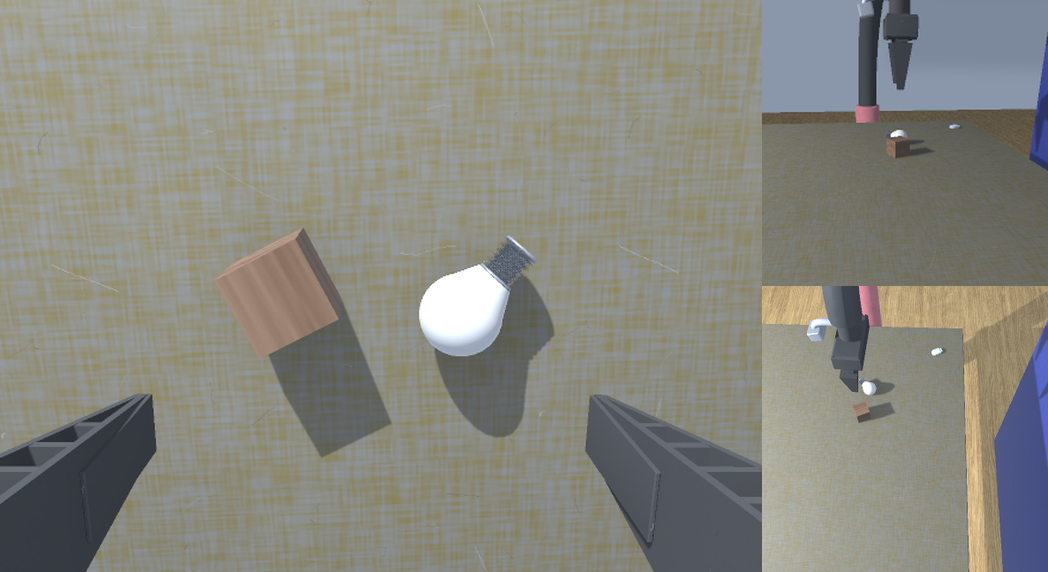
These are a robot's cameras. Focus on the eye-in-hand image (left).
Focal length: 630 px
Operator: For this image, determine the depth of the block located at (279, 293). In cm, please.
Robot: about 24.3cm
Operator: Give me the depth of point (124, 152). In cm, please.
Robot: about 26.4cm
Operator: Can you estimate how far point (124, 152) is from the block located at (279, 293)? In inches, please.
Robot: about 3.6in
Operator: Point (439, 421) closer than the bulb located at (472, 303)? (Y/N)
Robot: N
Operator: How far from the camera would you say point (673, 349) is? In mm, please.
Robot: about 292mm
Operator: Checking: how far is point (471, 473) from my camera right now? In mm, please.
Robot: about 302mm
